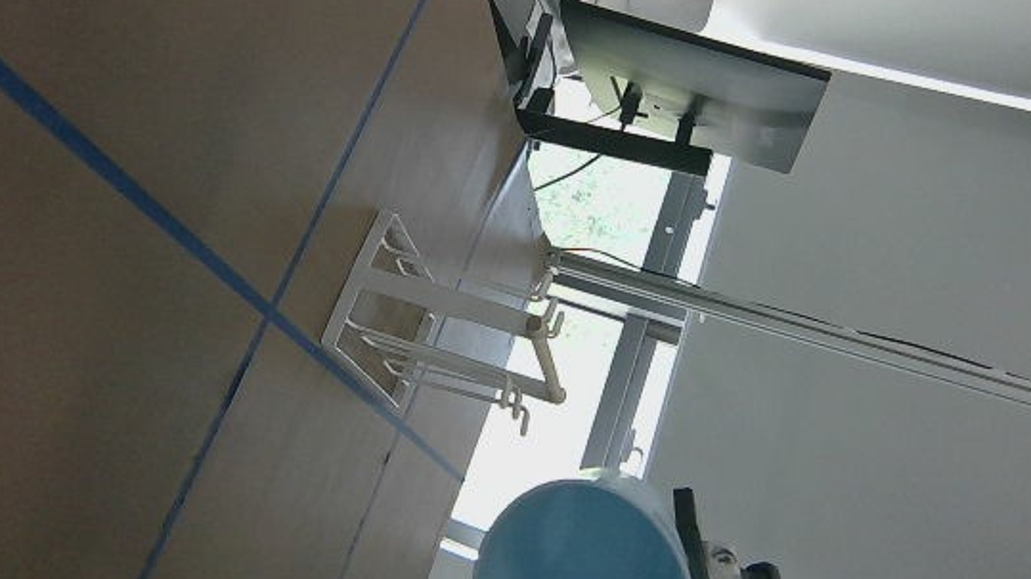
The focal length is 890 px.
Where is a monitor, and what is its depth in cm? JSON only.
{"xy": [727, 98], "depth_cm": 112.1}
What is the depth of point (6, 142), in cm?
39.1
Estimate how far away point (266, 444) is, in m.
0.71
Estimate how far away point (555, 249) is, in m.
1.48
